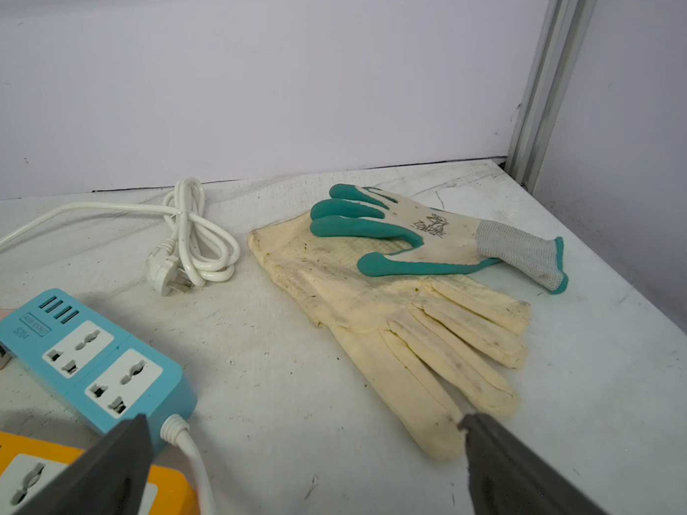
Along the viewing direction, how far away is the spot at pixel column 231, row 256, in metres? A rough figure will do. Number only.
0.30
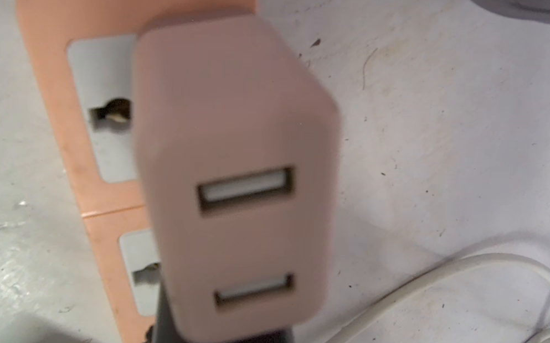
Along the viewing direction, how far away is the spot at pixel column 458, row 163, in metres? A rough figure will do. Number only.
0.20
